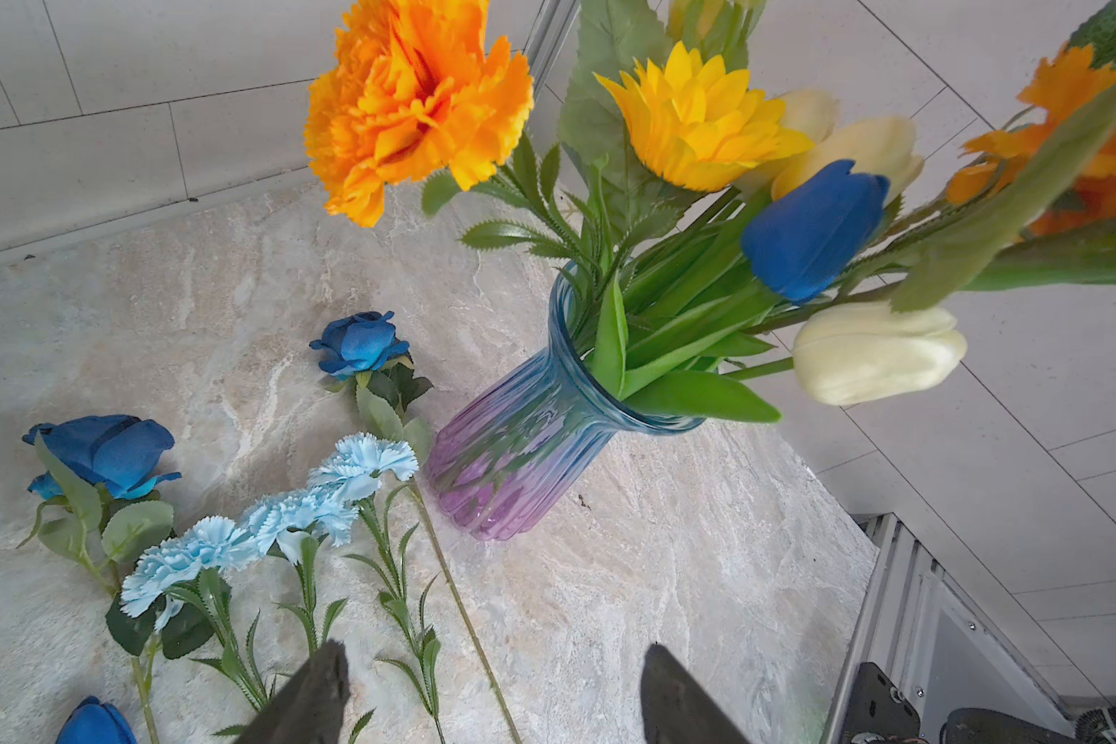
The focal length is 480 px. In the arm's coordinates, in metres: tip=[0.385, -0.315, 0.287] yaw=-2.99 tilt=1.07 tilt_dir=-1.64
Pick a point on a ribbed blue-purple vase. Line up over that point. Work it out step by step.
Ribbed blue-purple vase: at (518, 454)
Spot straight below the gripper: (343, 687)
Offset right in the image ~ 0.074 m
Offset up in the image ~ 0.116 m
Image right, in the arm's axes = (cos(yaw), sin(yaw)) = (cos(-2.99), sin(-2.99)) = (-0.989, -0.151)
Image up, in the arm's axes = (-sin(yaw), cos(yaw)) = (0.151, -0.989)
Move = offset right * image right + offset up * image up = 0.074 * (-0.989, -0.151) + 0.116 * (0.151, -0.989) = (-0.056, -0.126) m
New position = tip + move = (0.385, -0.315) + (-0.056, -0.126) = (0.329, -0.441) m
Distance to move = sqrt((-0.056)**2 + (-0.126)**2) = 0.138 m
Lined up before the move (within 0.02 m)? 0.138 >= 0.02, so no
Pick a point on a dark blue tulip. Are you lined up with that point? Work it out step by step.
Dark blue tulip: at (812, 227)
Spot straight below the gripper: (343, 687)
Offset right in the image ~ 0.098 m
Offset up in the image ~ 0.119 m
Image right, in the arm's axes = (cos(yaw), sin(yaw)) = (cos(-2.99), sin(-2.99)) = (-0.989, -0.151)
Image up, in the arm's axes = (-sin(yaw), cos(yaw)) = (0.151, -0.989)
Move = offset right * image right + offset up * image up = 0.098 * (-0.989, -0.151) + 0.119 * (0.151, -0.989) = (-0.079, -0.132) m
New position = tip + move = (0.385, -0.315) + (-0.079, -0.132) = (0.306, -0.447) m
Distance to move = sqrt((-0.079)**2 + (-0.132)**2) = 0.154 m
Lined up (within 0.02 m)? 0.154 >= 0.02, so no
